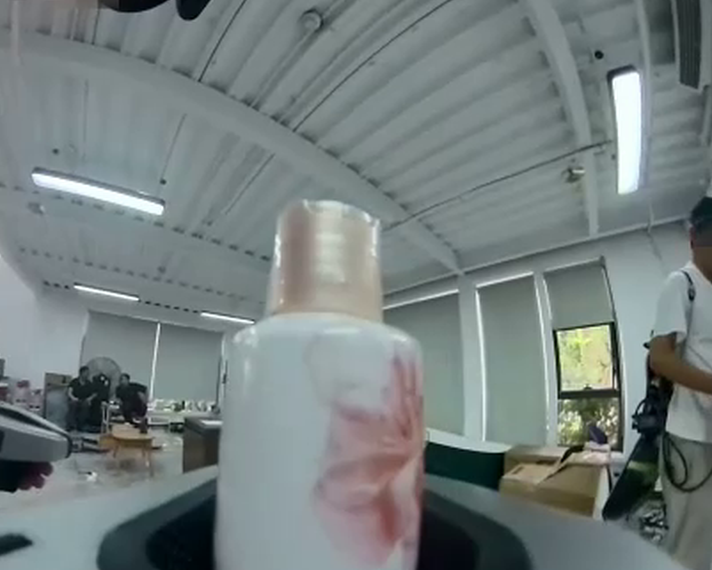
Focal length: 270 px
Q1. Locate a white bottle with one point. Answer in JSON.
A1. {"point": [316, 490]}

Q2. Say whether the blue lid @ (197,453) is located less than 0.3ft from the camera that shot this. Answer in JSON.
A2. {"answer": null}

